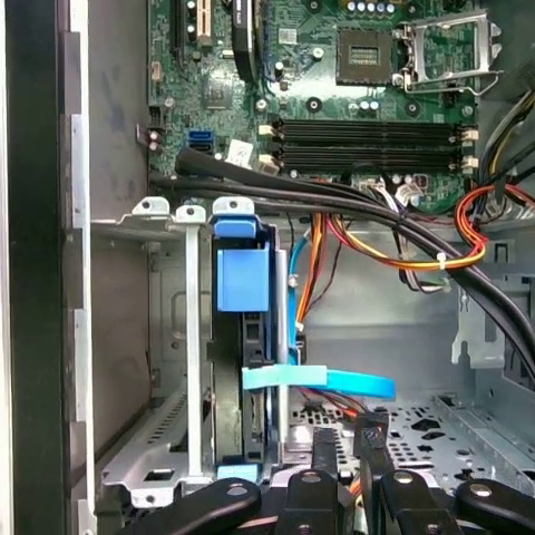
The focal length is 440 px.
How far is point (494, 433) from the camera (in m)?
0.29
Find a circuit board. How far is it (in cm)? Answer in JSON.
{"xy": [319, 75], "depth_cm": 32.9}
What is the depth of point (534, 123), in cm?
35.2
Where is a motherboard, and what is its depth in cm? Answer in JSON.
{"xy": [272, 86], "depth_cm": 32.7}
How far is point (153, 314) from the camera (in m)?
0.33
